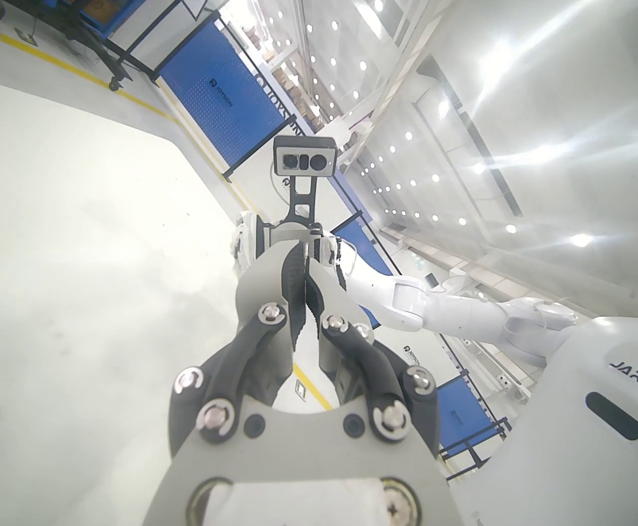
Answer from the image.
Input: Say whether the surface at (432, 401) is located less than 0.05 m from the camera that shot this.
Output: Nope
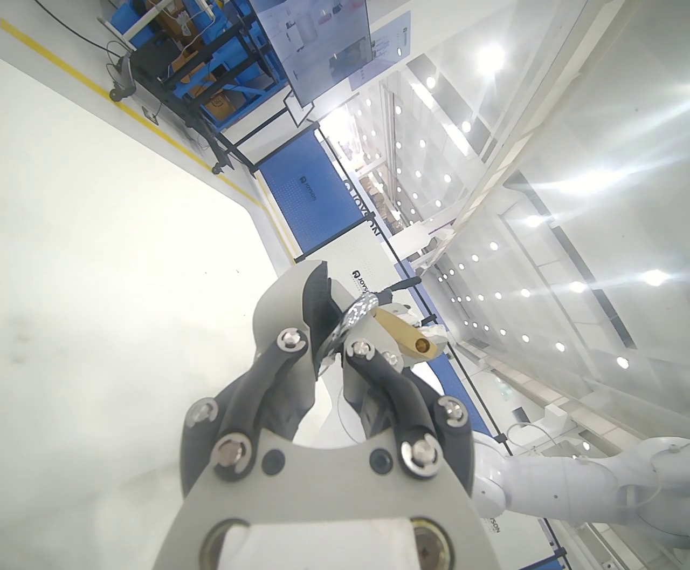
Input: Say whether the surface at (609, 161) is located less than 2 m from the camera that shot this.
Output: Nope
